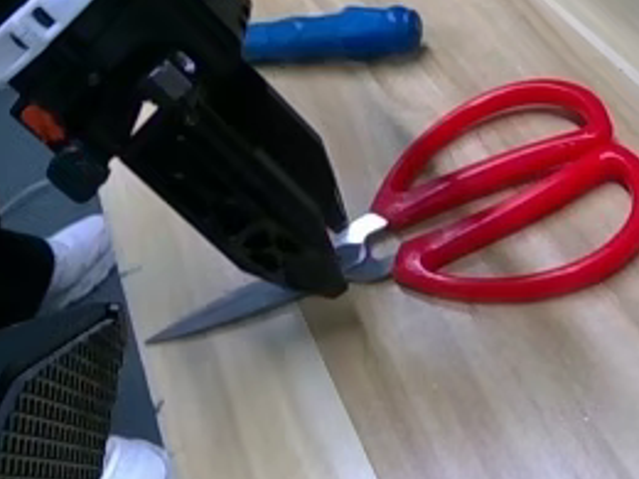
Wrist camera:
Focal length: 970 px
depth of pixel (x=60, y=406) about 0.084 metres
Find the depth of pixel (x=170, y=11). about 0.241 metres
I need to know which of pixel (x=298, y=126) and pixel (x=131, y=286) is farther from the camera. pixel (x=131, y=286)
how far between pixel (x=298, y=126) and pixel (x=131, y=286) about 0.105 metres
